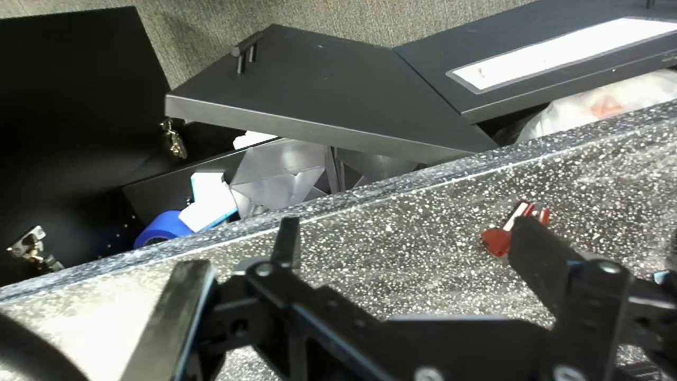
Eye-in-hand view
the spot at (333,268) distance to camera: 37.0 cm.
the spot at (248,342)–the spot at (333,268) distance: 26.1 cm.
depth at the spot at (199,182): 75.2 cm.
the staple remover at (497,242) distance from lens: 35.3 cm.
far object the spot at (248,342) vs the spot at (555,336): The spot at (248,342).
the spot at (556,199) camera range: 33.9 cm.
the spot at (440,56) depth value: 75.9 cm.
depth reading for the spot at (563,173): 32.8 cm.
